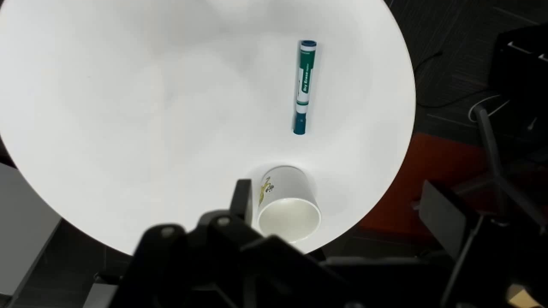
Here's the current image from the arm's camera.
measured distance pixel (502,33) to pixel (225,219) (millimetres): 1519
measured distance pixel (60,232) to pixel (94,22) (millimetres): 1581
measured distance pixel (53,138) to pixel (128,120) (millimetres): 112
